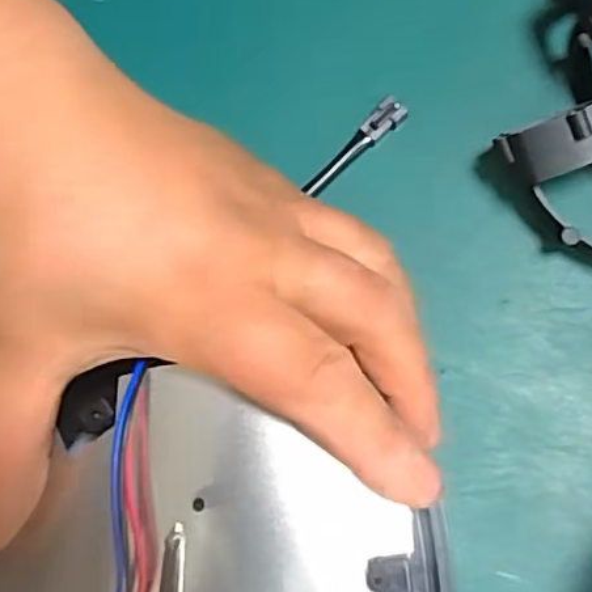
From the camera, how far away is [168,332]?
197mm

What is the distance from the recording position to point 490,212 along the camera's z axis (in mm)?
267

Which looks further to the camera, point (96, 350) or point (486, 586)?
point (486, 586)

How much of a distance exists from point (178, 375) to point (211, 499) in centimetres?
3.4

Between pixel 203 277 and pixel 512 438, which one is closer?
pixel 203 277

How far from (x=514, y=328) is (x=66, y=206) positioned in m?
0.15

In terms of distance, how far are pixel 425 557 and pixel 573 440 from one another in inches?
2.41

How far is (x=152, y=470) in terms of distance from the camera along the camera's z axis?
216 millimetres

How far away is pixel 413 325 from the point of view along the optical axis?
21.4cm

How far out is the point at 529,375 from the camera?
0.25 meters

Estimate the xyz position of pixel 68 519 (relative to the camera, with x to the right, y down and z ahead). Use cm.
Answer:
(-6.1, 5.9, 22.5)

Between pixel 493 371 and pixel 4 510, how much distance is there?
0.493 ft

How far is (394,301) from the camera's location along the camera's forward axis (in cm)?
21.0

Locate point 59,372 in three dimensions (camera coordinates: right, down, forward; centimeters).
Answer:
(-6.1, 1.9, 20.9)

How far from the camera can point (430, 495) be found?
0.670 ft

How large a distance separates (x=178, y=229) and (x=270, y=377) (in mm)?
45

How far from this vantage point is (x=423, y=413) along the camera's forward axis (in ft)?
0.72

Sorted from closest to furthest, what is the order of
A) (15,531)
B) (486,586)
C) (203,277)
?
(203,277) → (15,531) → (486,586)

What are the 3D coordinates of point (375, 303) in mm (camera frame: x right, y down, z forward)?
(23, 1, 209)

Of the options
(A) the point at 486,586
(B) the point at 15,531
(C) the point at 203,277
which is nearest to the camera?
(C) the point at 203,277

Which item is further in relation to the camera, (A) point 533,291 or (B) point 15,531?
(A) point 533,291

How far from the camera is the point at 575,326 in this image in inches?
9.97
